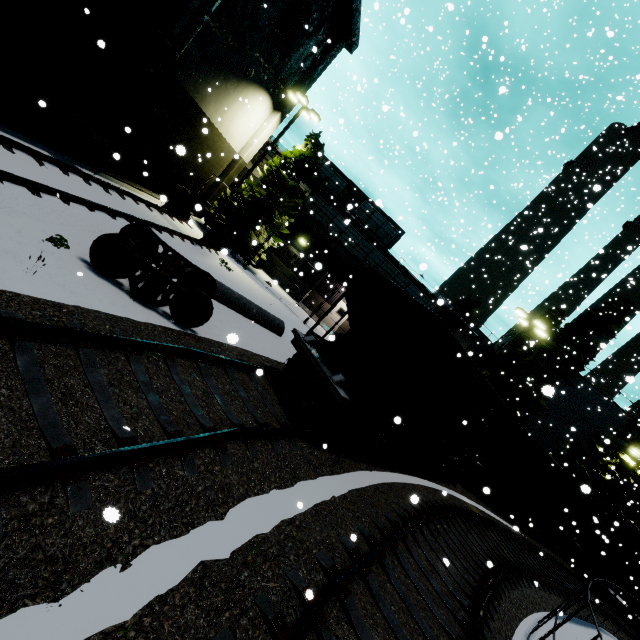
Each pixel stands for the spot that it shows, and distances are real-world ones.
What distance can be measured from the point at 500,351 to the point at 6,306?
73.7ft

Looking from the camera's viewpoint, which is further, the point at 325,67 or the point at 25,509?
the point at 325,67

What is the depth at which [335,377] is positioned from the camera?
315 inches

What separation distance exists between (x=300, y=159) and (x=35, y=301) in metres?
18.4

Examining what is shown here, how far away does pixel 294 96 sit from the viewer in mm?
19438

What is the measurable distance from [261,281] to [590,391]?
34.5m

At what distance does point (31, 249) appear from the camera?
6016 millimetres

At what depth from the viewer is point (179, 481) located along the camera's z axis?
429 cm

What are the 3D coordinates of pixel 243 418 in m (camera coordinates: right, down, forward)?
(-1.58, 2.03, 6.61)

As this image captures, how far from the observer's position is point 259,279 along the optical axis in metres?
21.4

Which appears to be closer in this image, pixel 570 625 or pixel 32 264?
pixel 32 264

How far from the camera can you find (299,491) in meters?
6.26

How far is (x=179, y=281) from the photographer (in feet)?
28.5

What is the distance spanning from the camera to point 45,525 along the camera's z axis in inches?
114

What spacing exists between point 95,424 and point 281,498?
10.8 ft

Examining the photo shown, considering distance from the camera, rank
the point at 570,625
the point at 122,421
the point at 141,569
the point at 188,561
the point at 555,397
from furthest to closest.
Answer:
the point at 555,397, the point at 570,625, the point at 122,421, the point at 188,561, the point at 141,569

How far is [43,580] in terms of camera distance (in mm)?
2652

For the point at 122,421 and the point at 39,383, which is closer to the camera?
the point at 39,383

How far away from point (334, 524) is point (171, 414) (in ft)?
12.2

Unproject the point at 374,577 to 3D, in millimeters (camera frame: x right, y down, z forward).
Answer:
(950, 4489, 5578)

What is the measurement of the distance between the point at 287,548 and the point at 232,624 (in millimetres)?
1517

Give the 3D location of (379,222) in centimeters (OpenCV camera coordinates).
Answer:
(513, -840, 2758)

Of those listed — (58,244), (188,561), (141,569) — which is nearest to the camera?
(141,569)
